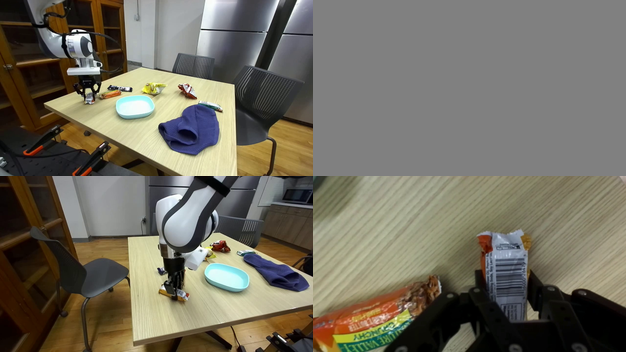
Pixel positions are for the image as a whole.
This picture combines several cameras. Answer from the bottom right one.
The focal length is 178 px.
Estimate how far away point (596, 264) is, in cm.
17.4
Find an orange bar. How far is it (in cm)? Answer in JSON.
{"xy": [369, 322], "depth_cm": 14.6}
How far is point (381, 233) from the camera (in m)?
0.162
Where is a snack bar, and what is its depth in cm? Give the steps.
Location: (506, 274)
Edges: (484, 277), (527, 274)
Size in the image = √((527 - 484)² + (277 - 274)²) = 43 px
Physical size ≈ 3.4 cm
Distance from the camera = focal length · physical size / size in the image = 178 · 3.4 / 43 = 14.1 cm
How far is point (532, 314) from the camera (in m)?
0.180
